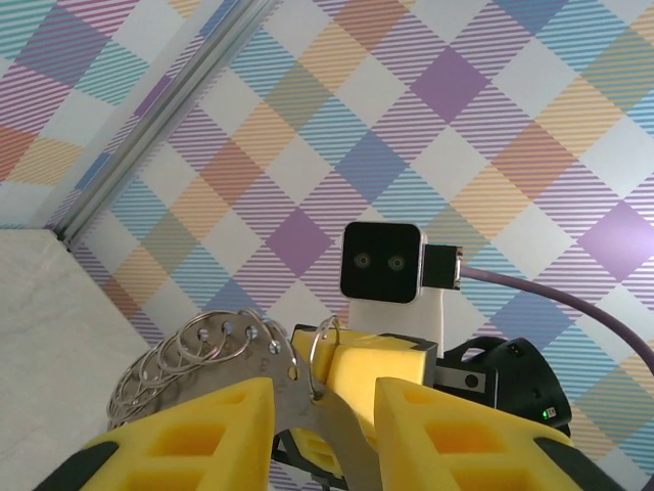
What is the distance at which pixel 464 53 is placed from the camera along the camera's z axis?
0.627 m

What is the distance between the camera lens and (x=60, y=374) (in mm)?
509

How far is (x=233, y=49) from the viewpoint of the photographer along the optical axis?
2.282 ft

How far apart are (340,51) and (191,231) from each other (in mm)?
408

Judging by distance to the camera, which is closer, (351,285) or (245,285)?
(351,285)

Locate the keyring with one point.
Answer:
(194, 344)

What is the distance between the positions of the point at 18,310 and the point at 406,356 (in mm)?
598

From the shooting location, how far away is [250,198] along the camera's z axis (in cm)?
71.0

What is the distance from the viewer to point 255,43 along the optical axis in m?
0.696

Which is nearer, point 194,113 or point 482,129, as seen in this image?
point 482,129

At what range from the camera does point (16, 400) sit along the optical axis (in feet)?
1.459

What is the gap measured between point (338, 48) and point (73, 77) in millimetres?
402

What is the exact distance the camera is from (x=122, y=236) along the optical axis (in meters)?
0.763

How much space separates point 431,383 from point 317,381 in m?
0.057

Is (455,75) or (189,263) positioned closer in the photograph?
(455,75)

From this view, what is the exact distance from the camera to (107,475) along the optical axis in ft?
0.183

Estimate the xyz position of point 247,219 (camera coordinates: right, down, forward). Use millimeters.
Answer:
(-130, -49, 712)

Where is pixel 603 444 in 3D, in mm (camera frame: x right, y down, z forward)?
(433, 303, 609)
